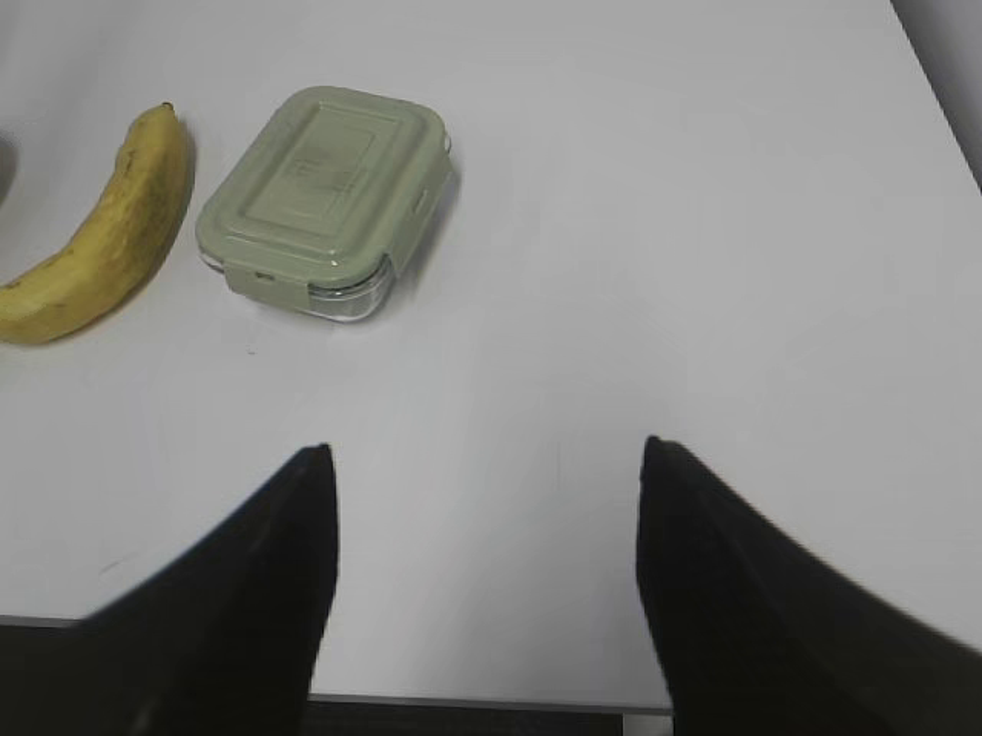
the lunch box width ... 4.4 in
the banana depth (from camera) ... 16.1 in
